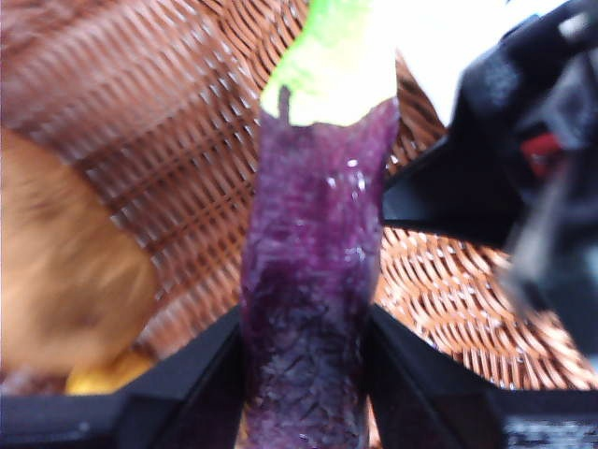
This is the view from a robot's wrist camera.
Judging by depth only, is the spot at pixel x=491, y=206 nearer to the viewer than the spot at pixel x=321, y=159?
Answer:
no
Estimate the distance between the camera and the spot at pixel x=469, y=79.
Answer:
Looks like 12.7 cm.
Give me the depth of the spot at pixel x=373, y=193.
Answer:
9.2 cm from the camera.
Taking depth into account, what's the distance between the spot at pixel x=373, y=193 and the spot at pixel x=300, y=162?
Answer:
Just about 1.8 cm.
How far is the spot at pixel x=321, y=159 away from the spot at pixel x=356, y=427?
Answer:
About 6.5 cm.
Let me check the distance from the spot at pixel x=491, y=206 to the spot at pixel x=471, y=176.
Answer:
~1.2 cm
